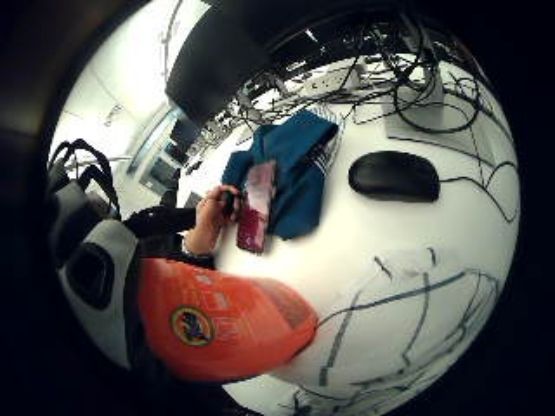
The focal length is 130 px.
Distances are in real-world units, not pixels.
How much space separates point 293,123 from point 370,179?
0.685 ft

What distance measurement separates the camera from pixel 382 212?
5.41 inches

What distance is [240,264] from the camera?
233 millimetres

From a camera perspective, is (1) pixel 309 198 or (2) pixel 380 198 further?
(1) pixel 309 198

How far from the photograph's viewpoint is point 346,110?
0.241m

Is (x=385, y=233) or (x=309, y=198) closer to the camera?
(x=385, y=233)

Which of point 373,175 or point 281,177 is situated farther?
point 281,177

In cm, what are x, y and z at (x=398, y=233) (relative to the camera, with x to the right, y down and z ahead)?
(13.3, 3.8, 11.5)

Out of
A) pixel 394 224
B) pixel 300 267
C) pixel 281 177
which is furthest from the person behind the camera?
pixel 281 177

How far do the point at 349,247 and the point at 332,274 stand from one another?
0.132 ft

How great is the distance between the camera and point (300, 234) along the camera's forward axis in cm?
18.8

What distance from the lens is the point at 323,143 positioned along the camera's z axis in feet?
0.708

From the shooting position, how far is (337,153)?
8.32 inches

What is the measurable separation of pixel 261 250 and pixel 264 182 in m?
0.123

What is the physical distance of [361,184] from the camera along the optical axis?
151 mm

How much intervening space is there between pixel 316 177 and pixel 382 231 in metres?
0.119

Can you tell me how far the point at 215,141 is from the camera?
2.273 feet

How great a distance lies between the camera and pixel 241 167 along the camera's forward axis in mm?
308

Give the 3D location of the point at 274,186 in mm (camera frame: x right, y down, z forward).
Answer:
(-12, -26, 239)

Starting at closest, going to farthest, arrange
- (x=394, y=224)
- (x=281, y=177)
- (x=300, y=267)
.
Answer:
(x=394, y=224), (x=300, y=267), (x=281, y=177)

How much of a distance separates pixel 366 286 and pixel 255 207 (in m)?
0.210

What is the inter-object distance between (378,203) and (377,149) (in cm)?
9.1

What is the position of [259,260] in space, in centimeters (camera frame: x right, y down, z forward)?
(-3.8, 10.4, 21.1)
